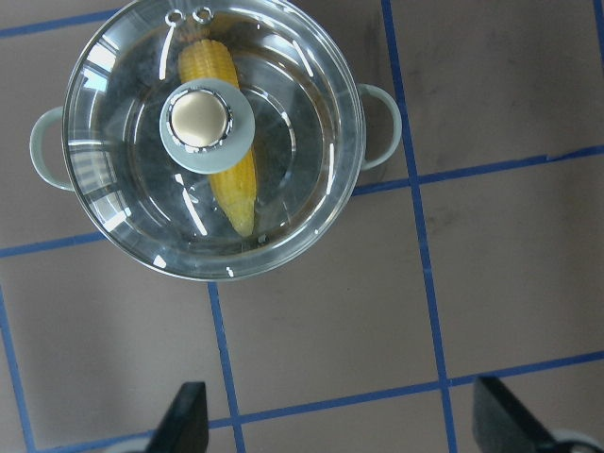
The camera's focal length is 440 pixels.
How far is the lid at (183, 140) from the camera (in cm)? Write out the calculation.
Actual size: about 23.9 cm
Opposite edges: (63, 140), (363, 140)
Size in the image = 363 - 63 = 300 px
Depth = focal length * actual size / size in the image = 440 * 23.9 / 300 = 35.1 cm
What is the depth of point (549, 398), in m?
0.491
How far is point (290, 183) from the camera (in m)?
0.417
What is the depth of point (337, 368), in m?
0.488
